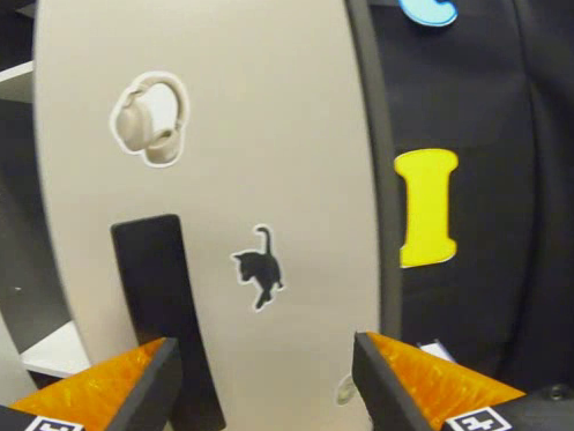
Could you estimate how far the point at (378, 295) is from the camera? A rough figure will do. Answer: 0.34m
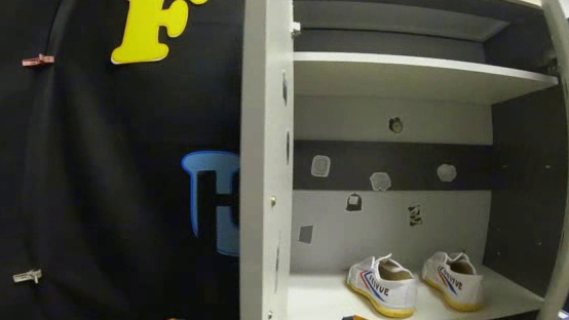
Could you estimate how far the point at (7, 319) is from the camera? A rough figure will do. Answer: 0.54m
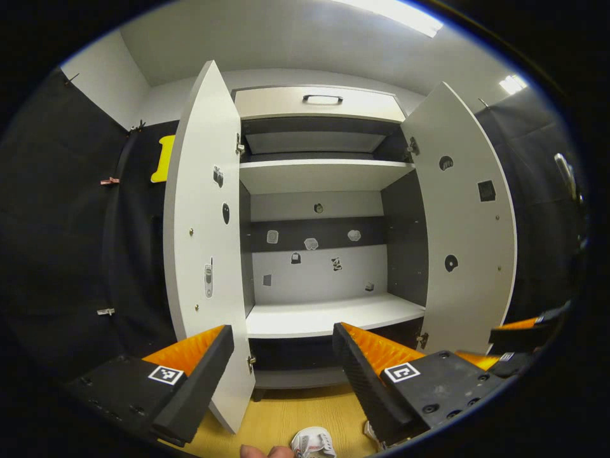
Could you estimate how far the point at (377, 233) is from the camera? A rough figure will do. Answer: 0.73m
